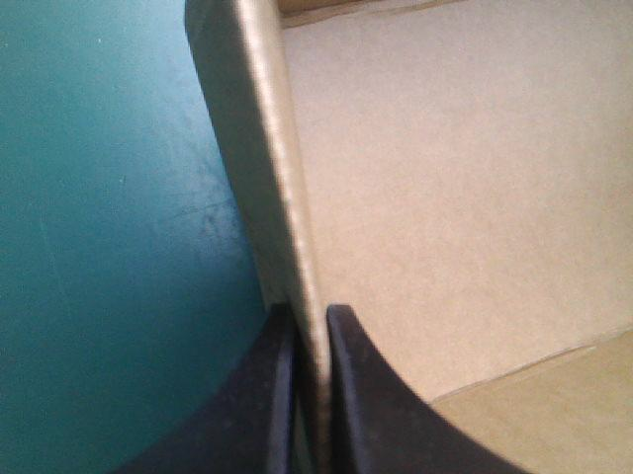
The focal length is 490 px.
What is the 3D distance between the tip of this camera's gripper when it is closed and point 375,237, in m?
0.091

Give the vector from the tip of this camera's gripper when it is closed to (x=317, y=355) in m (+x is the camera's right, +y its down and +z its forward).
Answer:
(-0.001, -0.003, -0.024)

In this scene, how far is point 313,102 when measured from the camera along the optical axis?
0.663 ft

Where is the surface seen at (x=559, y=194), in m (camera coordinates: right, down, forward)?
(0.112, -0.008, 0.224)

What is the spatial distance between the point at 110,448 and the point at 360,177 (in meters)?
0.167

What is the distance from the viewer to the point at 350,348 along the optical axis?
93mm

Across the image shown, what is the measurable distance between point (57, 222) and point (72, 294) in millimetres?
35

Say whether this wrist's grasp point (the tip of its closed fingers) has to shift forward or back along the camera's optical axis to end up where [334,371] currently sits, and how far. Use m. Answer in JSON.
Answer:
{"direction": "back", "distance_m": 0.027}

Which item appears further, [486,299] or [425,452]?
[486,299]

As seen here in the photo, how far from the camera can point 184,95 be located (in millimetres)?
247

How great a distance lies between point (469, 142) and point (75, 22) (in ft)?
0.648

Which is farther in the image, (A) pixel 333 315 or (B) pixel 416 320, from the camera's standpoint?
(B) pixel 416 320

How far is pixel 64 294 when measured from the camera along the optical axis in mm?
228

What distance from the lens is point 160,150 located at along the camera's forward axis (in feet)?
0.793

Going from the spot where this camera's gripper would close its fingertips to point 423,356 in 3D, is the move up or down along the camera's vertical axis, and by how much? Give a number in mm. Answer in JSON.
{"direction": "down", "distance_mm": 30}

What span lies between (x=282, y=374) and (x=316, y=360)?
1.3 cm

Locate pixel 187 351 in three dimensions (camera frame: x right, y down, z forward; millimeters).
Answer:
(-59, 66, 233)

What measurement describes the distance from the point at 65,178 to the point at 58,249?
0.034 m

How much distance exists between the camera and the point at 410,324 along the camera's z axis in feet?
0.681

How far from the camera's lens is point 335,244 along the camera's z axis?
0.659 feet

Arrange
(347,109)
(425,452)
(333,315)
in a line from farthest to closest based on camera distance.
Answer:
(347,109), (333,315), (425,452)

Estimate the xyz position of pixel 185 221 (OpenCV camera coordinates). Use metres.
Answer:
(-0.062, 0.004, 0.239)

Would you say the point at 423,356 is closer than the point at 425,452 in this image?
No

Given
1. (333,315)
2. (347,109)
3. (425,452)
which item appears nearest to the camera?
(425,452)

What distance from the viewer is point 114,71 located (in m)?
0.243

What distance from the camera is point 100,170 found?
0.776ft

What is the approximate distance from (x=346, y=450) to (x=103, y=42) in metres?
0.235
